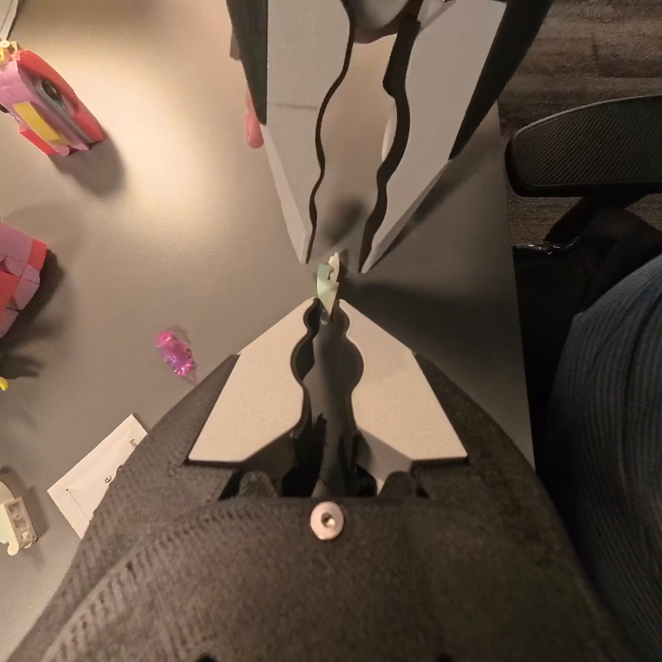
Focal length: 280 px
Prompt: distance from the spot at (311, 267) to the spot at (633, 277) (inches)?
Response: Best guess: 10.2 in.

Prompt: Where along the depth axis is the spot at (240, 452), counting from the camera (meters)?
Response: The depth is 0.065 m.

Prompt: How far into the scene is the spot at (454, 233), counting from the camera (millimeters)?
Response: It's roughly 164 mm from the lens.

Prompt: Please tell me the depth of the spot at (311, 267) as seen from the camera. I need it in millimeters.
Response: Roughly 159 mm.

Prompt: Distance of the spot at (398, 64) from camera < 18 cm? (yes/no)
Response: Yes

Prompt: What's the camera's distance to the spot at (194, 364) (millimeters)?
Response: Approximately 148 mm.

